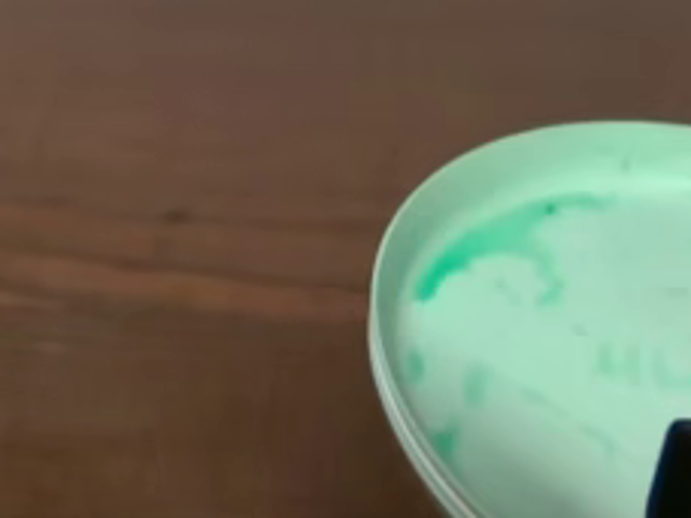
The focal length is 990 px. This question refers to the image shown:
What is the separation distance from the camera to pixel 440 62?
442mm

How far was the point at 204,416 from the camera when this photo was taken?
0.942 feet

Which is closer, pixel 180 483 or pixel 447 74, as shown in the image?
pixel 180 483

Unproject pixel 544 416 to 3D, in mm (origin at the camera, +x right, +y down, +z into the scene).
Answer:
(51, 41, 286)

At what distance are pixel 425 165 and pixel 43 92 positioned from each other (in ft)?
0.526

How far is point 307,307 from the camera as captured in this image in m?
0.323

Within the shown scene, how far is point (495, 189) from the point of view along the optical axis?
33.7cm

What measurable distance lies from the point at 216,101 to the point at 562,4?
185mm

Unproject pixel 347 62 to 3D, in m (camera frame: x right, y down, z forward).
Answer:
(0.000, -0.087, 0.436)

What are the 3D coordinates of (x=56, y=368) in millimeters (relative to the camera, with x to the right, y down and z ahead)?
(-88, 34, 294)

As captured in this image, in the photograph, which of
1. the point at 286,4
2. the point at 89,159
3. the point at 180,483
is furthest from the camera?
the point at 286,4

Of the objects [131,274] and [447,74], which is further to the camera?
[447,74]

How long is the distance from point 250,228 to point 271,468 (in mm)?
99

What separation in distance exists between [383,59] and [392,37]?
0.071 ft

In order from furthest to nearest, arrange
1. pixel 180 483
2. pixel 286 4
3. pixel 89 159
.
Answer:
pixel 286 4, pixel 89 159, pixel 180 483

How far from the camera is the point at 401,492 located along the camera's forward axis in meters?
0.277

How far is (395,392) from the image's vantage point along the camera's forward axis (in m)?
0.265

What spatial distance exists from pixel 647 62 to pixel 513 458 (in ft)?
0.793

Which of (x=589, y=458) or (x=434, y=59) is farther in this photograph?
(x=434, y=59)

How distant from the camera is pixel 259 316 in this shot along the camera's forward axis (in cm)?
31.8

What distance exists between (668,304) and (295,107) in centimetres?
16.3

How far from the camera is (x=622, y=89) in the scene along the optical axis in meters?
0.435

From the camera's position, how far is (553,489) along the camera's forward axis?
0.271m
